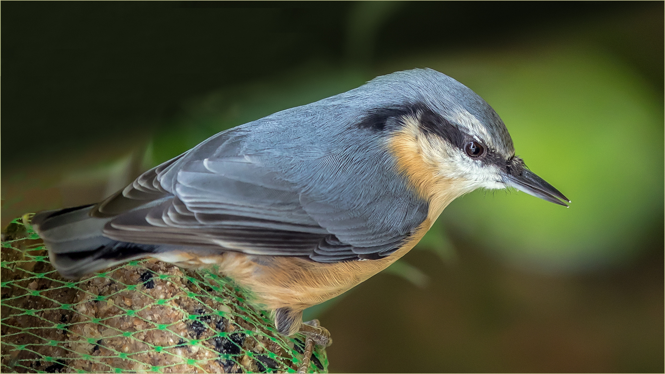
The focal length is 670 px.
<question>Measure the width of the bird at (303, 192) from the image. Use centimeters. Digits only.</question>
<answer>5.8</answer>
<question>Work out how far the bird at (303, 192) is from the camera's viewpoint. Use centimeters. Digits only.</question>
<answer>16.2</answer>
